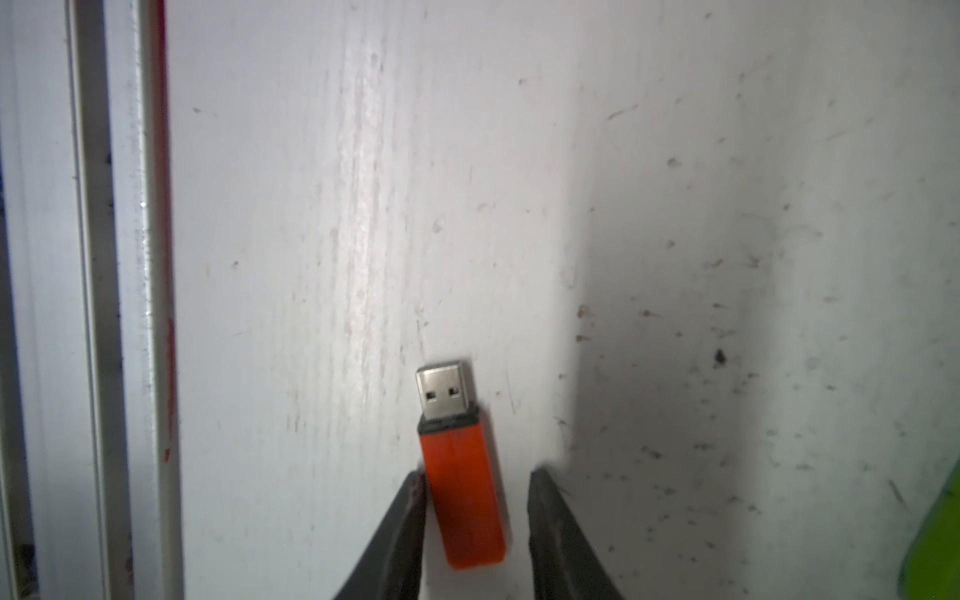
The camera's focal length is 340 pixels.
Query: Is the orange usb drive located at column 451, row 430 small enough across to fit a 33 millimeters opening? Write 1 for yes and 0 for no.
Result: 1
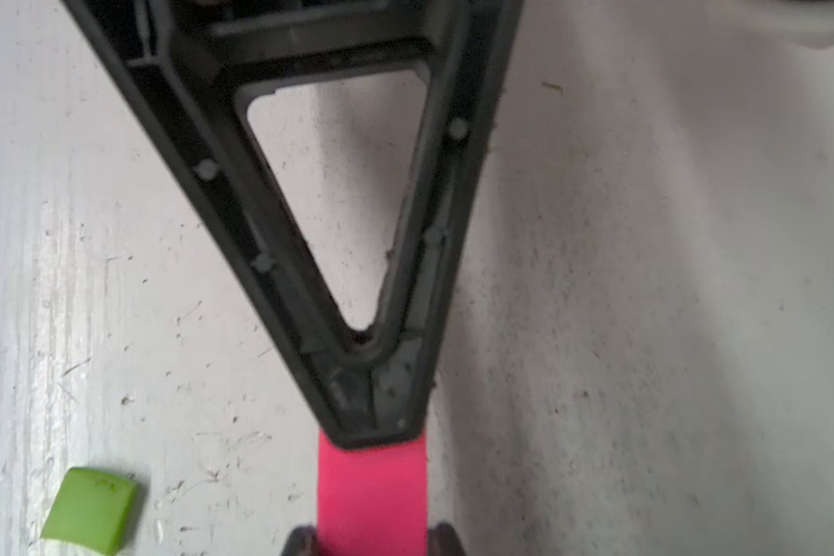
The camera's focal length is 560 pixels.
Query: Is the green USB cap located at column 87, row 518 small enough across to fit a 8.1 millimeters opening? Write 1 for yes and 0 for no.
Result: 0
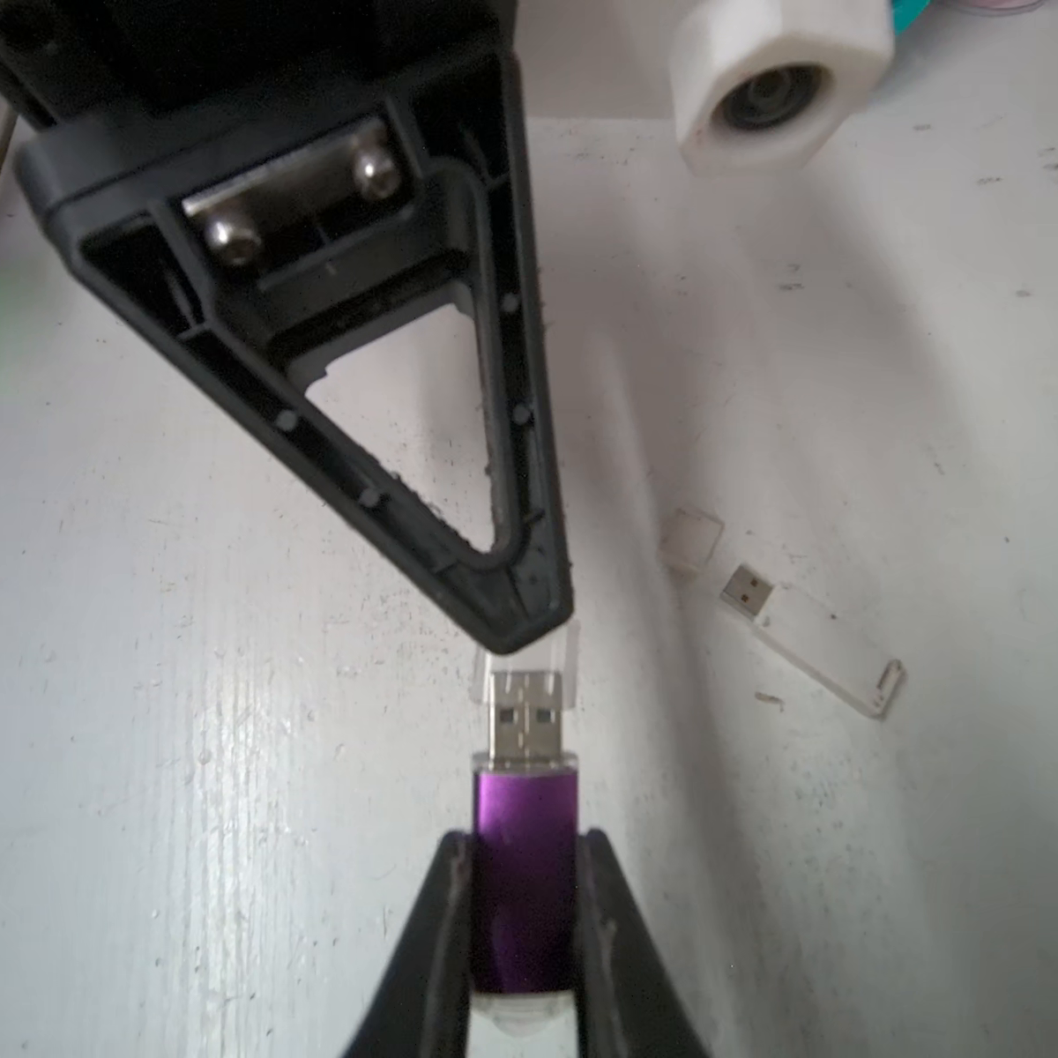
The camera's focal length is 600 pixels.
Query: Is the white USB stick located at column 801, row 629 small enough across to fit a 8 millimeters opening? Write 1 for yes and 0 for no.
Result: 0
